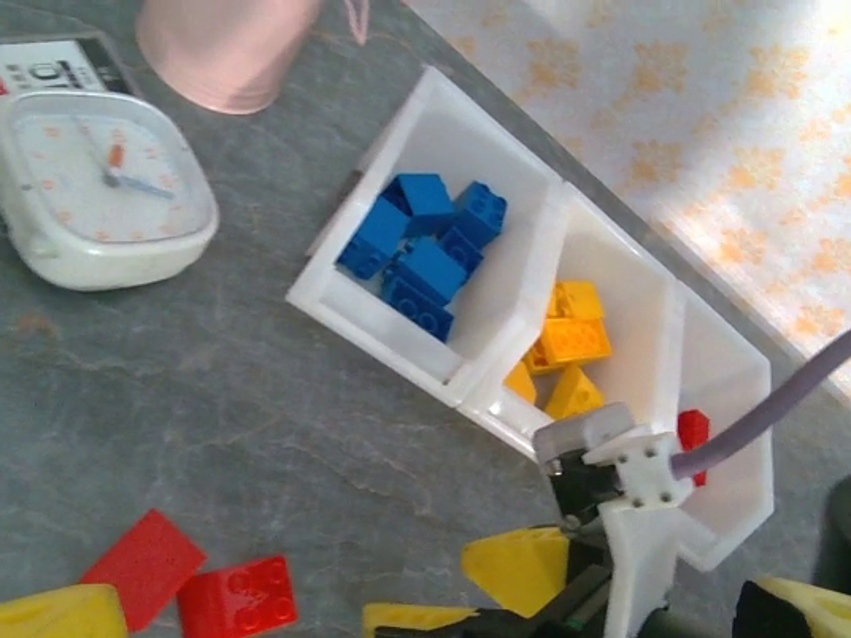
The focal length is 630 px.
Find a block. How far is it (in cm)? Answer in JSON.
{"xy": [151, 562], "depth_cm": 25.5}
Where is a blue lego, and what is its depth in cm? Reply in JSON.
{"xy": [419, 197], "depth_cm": 41.7}
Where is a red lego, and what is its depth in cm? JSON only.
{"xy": [696, 424], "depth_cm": 50.7}
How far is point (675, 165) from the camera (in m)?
0.623
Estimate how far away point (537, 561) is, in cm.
29.3
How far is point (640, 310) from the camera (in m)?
0.474
